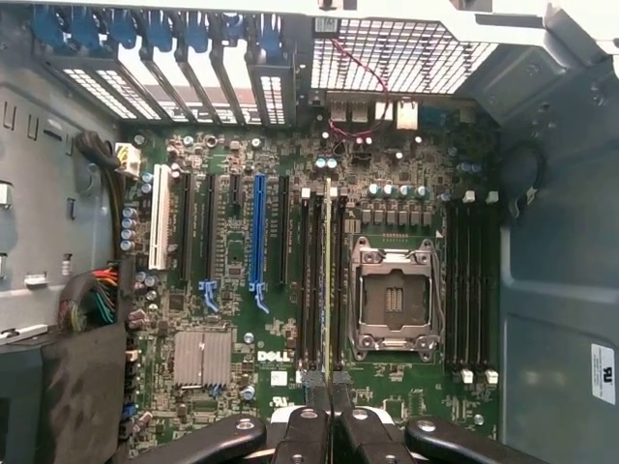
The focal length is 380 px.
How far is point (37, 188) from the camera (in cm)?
22.6
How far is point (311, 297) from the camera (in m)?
0.318
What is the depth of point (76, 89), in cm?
25.7
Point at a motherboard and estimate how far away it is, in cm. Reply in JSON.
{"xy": [297, 253], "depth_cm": 32.2}
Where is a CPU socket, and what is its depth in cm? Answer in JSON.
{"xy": [394, 282], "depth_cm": 32.0}
